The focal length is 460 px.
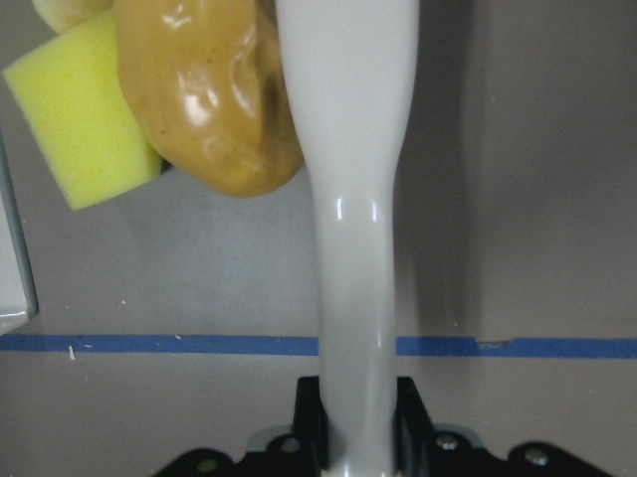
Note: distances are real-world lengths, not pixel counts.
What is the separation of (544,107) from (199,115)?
12.7 centimetres

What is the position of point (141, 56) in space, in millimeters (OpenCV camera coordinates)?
(-55, -57, 142)

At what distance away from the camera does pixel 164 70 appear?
14.0cm

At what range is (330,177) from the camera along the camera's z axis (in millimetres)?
127

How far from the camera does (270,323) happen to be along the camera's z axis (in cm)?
21.8

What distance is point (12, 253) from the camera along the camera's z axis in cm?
22.4

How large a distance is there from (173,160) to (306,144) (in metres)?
0.054

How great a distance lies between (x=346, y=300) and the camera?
12.8cm

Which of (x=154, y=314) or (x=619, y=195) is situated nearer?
(x=619, y=195)

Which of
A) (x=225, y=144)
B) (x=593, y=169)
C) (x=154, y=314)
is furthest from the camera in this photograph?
(x=154, y=314)

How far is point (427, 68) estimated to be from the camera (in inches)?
6.95

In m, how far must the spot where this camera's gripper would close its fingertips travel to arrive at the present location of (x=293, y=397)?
0.076

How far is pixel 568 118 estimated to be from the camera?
17.5 centimetres

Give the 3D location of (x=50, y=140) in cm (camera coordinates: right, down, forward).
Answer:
(-11.0, -4.1, 18.8)

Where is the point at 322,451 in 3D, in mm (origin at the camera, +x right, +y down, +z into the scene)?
(1, 60, 132)

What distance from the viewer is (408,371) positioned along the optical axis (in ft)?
0.706

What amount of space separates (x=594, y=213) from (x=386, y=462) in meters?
0.128

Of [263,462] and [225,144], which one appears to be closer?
[263,462]

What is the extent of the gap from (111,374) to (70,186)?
0.103 meters

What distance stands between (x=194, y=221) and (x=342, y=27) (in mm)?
118

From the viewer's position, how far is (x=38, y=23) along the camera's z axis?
192mm

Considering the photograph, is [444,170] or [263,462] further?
[444,170]

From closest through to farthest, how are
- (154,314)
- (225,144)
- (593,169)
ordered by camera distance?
(225,144) → (593,169) → (154,314)

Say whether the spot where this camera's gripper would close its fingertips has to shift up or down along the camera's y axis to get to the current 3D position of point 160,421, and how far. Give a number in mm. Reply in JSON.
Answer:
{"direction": "down", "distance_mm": 39}

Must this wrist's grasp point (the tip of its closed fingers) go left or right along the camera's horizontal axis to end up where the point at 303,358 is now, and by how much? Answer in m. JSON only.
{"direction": "left", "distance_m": 0.020}

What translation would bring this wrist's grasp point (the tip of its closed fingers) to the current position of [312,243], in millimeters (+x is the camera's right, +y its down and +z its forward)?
(-16, -56, 43)

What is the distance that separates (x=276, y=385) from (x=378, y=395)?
0.110 metres
